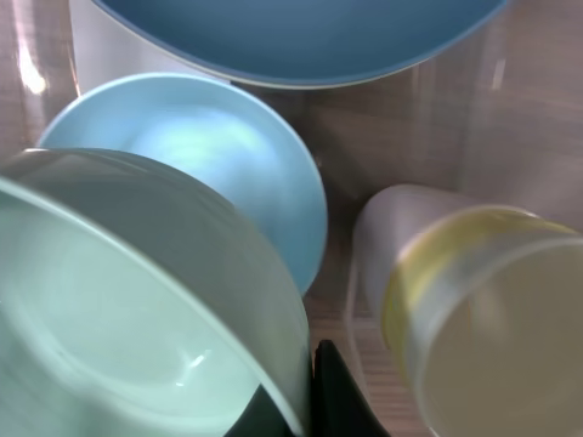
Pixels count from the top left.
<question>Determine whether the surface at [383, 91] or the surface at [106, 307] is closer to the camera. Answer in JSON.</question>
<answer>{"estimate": "surface at [106, 307]"}</answer>
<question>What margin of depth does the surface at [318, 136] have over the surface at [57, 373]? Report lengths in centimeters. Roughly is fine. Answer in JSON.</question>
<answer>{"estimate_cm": 9}</answer>
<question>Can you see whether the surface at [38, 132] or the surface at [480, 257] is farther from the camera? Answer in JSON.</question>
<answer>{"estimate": "surface at [38, 132]"}</answer>
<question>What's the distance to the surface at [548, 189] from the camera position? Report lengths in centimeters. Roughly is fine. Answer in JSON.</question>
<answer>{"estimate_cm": 24}</answer>
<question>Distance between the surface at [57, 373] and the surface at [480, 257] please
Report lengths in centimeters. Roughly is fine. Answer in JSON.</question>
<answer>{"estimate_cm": 13}</answer>
